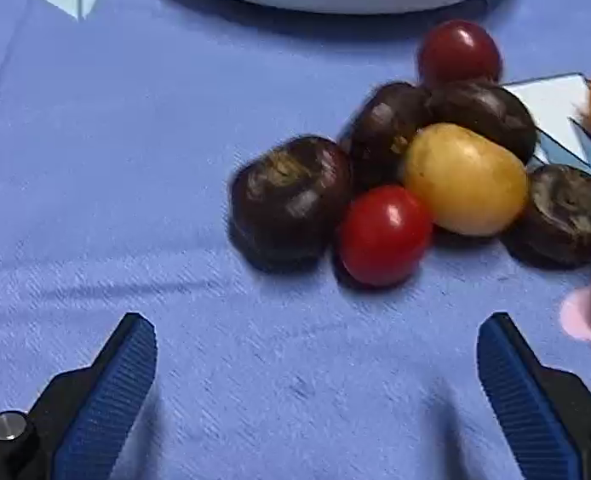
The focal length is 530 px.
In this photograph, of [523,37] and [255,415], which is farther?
[523,37]

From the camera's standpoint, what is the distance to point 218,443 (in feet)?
0.451

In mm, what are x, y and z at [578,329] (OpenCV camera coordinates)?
(94, 32, 156)

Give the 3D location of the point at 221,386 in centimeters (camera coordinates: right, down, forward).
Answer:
(-2.2, 4.3, 14.9)

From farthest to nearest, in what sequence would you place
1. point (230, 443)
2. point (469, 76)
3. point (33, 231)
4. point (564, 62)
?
point (564, 62) → point (469, 76) → point (33, 231) → point (230, 443)

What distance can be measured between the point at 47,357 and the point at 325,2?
200 millimetres

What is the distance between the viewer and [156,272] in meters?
0.172

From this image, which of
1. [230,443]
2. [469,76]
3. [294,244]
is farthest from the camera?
[469,76]

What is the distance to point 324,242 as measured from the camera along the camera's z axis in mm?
163

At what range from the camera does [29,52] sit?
0.259 meters

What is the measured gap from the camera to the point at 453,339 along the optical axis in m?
0.157

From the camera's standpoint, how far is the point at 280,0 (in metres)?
0.243

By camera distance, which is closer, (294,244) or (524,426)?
(524,426)

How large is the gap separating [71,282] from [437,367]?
0.402ft

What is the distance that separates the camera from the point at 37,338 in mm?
155

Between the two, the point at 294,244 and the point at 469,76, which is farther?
the point at 469,76

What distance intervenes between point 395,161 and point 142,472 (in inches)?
4.87

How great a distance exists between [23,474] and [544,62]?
0.288 meters

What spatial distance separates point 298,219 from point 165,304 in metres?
0.051

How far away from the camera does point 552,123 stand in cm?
22.1

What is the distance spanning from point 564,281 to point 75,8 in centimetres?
30.7

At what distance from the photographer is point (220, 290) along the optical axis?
6.66 inches

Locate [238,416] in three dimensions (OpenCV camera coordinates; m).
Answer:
(-0.016, 0.050, 0.143)
